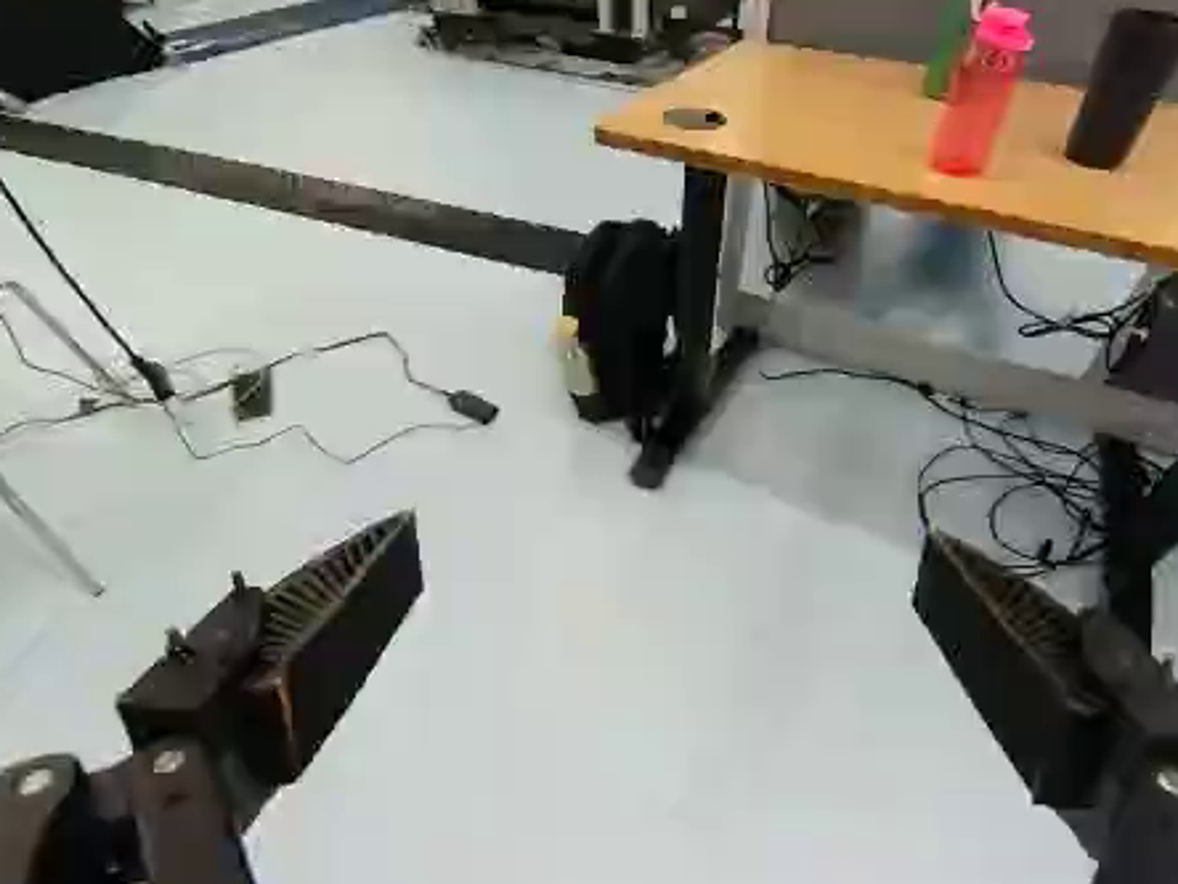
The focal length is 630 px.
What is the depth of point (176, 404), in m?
1.446
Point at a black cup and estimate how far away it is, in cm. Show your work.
Pixel: (1147, 43)
Endpoints: (1092, 74), (1156, 100)
Size in pixels = √((1156 - 1092)² + (100 - 74)²) = 69 px
Actual size ≈ 8.0 cm
Distance = focal length · actual size / size in pixels = 630 · 8.0 / 69 = 73.0 cm
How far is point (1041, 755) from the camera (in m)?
0.121
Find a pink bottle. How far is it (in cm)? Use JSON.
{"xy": [988, 78], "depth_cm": 70.3}
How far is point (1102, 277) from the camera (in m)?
1.384
